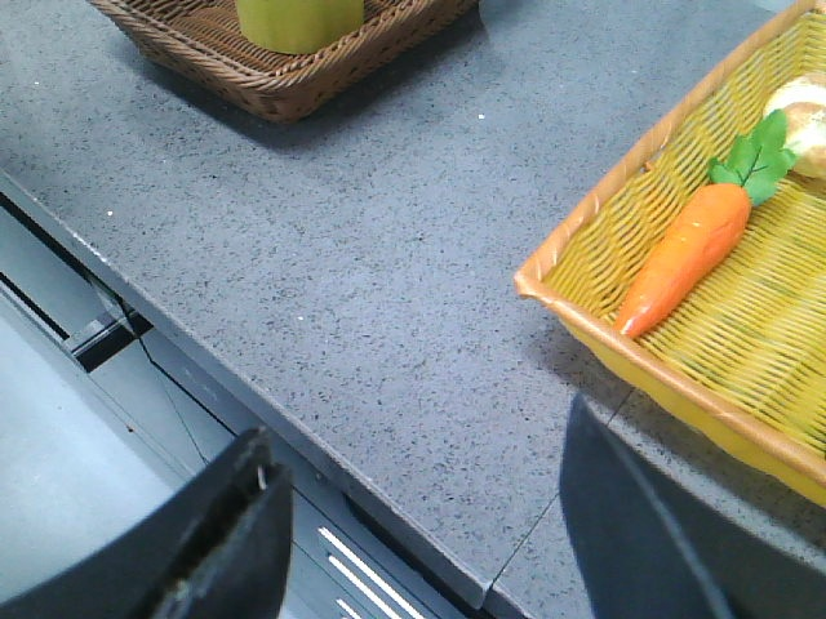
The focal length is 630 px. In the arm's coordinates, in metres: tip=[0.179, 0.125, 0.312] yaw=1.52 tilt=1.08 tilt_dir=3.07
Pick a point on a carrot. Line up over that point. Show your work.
Carrot: pixel (684, 258)
Going straight down, the gripper lands: below the image
Gap right in the image ≈ 0.160 m
Gap up in the image ≈ 0.209 m
Image right, in the arm's axes = (cos(yaw), sin(yaw)) = (cos(1.52), sin(1.52)) = (0.051, 0.999)
Image up, in the arm's axes = (-sin(yaw), cos(yaw)) = (-0.999, 0.051)
Move = gap right · image right + gap up · image up = 0.160 · (0.051, 0.999) + 0.209 · (-0.999, 0.051) = (-0.201, 0.170) m
Target = tip + move = (0.179, 0.125) + (-0.201, 0.170) = (-0.022, 0.295) m
Distance to move = √((-0.201)² + 0.170²) = 0.263 m
Lined up to begin with (within 0.02 m)? 0.263 ≥ 0.02, so no
